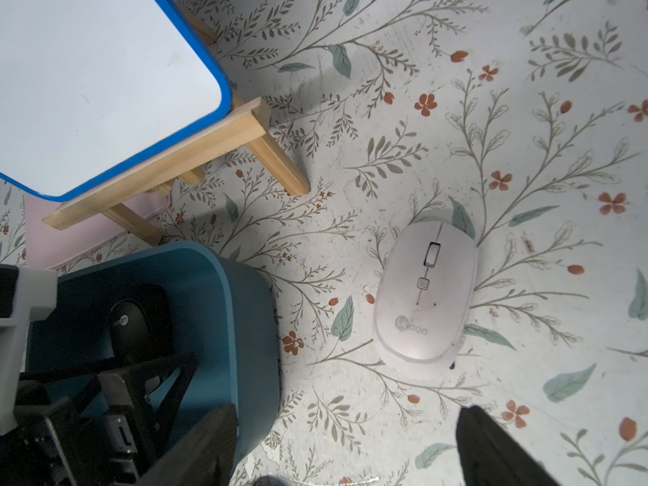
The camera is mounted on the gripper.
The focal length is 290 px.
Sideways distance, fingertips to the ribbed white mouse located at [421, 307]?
0.043 metres right.
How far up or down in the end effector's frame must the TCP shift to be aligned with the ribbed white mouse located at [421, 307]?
The gripper should go 0.021 metres down.
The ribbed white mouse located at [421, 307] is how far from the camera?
Roughly 0.182 metres from the viewpoint.
